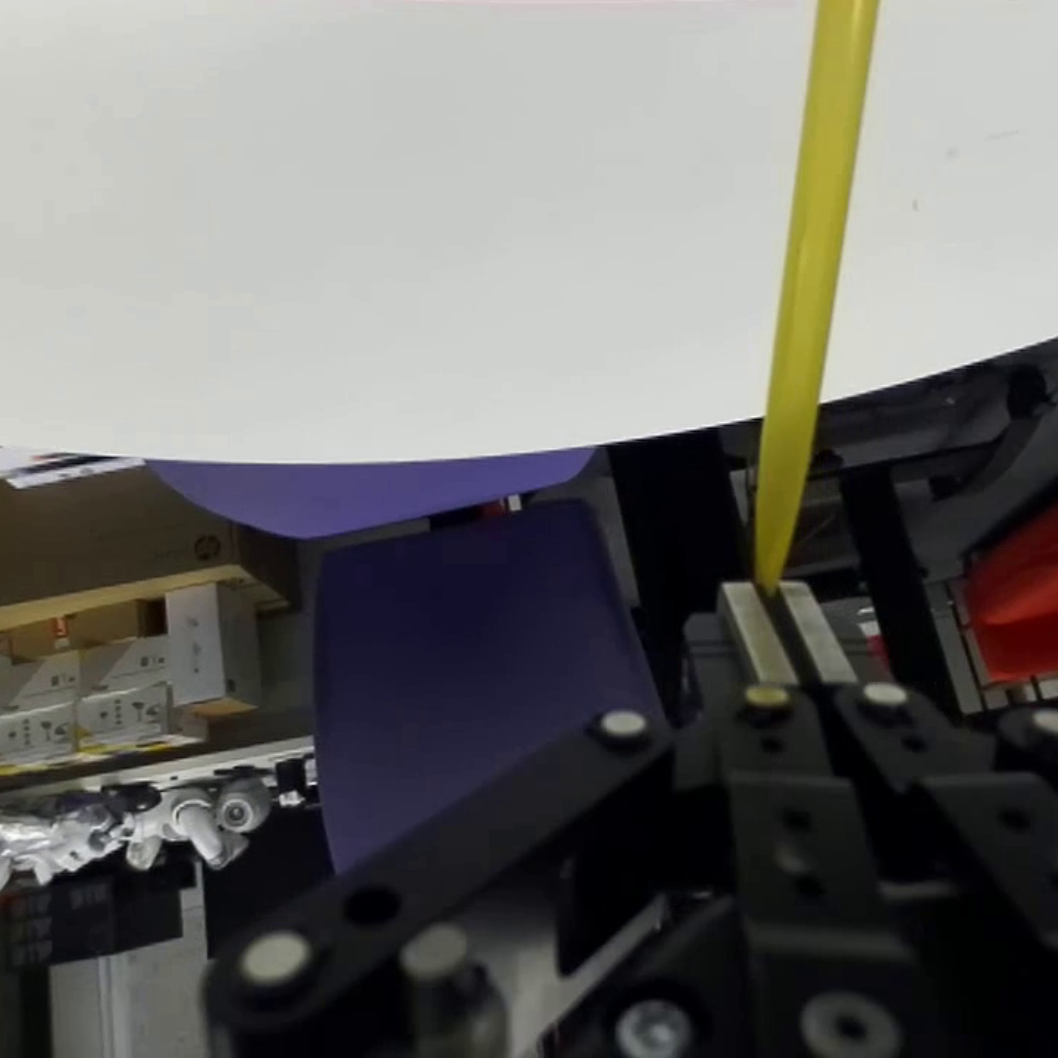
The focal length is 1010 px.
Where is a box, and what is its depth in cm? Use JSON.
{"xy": [213, 666], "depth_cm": 184.9}
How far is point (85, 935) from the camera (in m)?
2.272
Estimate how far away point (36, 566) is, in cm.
181.4
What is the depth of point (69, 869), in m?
2.146
